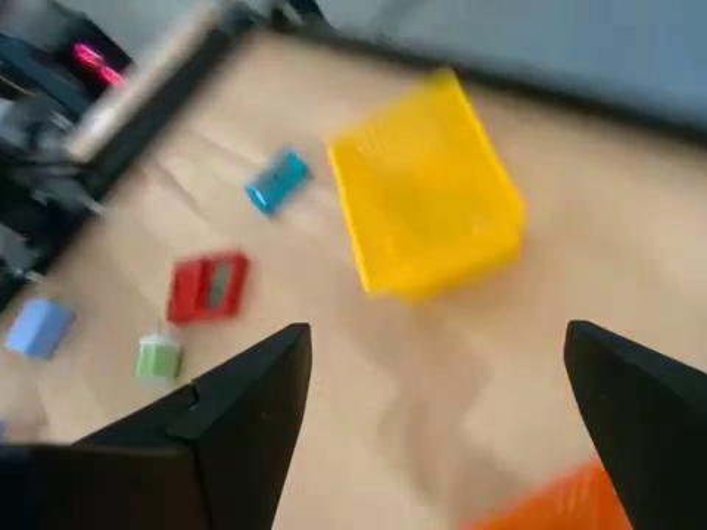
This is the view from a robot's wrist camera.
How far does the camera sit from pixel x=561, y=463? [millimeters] Somewhere near 262 millimeters.
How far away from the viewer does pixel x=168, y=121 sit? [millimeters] The depth is 639 millimeters.
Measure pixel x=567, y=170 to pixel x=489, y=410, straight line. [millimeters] Around 184 millimeters, point to point.
